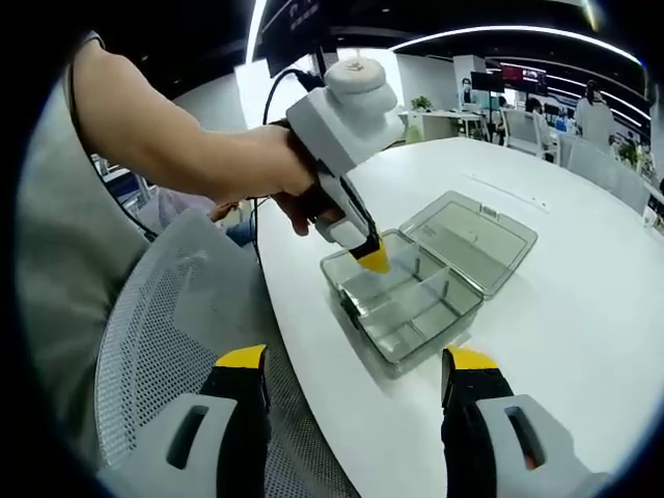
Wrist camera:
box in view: yes
